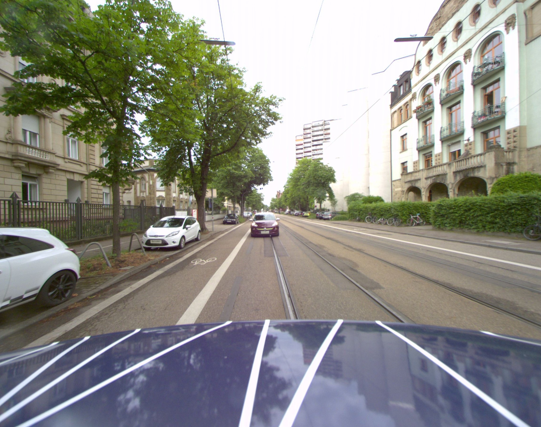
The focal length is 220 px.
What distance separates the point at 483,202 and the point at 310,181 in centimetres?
3874

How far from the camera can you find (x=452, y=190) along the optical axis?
58.6 ft

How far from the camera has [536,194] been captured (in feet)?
34.5

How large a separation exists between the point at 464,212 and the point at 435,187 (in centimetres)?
1083

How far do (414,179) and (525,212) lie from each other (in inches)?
532

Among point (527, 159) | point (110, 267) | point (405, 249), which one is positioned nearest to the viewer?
point (110, 267)

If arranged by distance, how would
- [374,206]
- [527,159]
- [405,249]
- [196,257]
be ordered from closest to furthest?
[196,257]
[405,249]
[527,159]
[374,206]

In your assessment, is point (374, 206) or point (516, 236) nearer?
point (516, 236)

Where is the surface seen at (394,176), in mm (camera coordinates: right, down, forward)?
(16547, -4930, 29025)

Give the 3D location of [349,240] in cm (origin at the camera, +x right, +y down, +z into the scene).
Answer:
(423, 144, 1160)

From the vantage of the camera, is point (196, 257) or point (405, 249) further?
point (405, 249)

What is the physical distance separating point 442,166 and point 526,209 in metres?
10.7

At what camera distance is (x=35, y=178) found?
13805mm

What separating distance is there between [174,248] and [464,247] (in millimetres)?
12298

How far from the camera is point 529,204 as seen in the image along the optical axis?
30.9 ft

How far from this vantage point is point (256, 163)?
130ft

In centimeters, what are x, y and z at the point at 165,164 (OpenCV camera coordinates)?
(-717, -333, 1463)

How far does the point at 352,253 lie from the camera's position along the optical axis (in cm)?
822

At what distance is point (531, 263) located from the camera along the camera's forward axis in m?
6.54

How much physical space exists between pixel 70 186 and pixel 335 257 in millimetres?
21213

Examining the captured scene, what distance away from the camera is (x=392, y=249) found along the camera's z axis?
8.77 metres

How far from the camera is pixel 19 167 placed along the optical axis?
485 inches

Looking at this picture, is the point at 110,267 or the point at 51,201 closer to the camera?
the point at 110,267
